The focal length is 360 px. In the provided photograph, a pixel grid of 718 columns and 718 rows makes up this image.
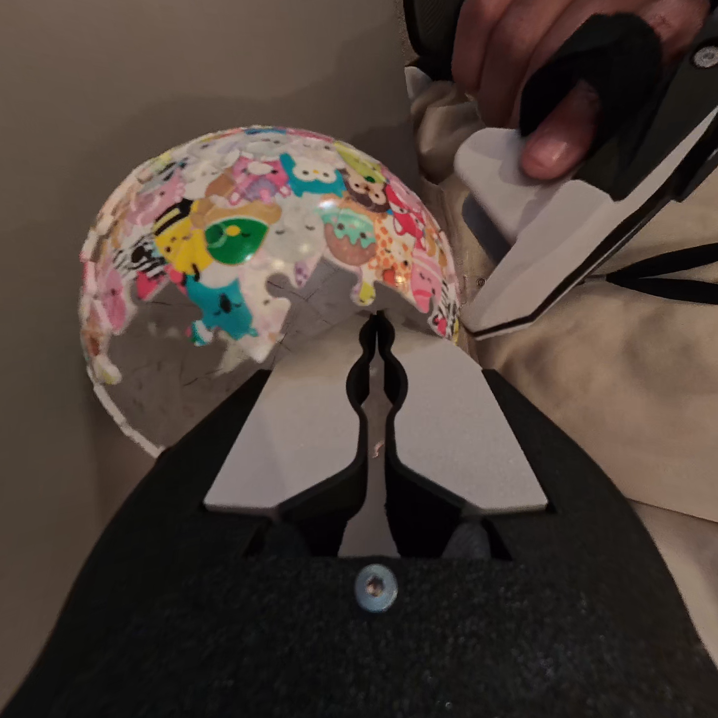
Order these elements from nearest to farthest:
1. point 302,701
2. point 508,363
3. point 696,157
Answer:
point 302,701, point 696,157, point 508,363

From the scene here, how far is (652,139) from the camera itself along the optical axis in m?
0.085

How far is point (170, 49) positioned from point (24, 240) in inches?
4.34

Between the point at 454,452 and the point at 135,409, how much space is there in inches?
3.29

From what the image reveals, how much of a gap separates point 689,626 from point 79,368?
192 mm

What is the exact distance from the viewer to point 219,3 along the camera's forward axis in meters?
0.178

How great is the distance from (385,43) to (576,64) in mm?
253

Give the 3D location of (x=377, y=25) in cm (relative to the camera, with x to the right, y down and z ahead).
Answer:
(1.5, -26.1, 26.3)

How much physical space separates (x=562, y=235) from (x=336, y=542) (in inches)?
9.43

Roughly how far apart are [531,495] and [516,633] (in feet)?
0.079

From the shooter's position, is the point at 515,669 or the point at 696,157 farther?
the point at 696,157

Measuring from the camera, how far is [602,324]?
281 mm

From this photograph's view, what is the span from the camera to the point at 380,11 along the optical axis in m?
0.265

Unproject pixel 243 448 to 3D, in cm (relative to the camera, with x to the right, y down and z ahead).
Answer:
(-2.3, 1.8, 7.7)

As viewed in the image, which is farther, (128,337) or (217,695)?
(128,337)

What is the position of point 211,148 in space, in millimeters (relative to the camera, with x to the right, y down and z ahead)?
(-37, -55, 91)

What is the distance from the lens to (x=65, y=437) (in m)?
0.152

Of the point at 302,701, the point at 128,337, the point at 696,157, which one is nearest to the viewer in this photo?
the point at 302,701

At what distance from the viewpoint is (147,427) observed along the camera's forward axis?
0.104m

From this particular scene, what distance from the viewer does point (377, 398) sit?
5.44 inches

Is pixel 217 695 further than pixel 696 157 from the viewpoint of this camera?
No

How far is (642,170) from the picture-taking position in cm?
8.8

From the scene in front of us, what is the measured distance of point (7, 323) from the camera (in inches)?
5.38
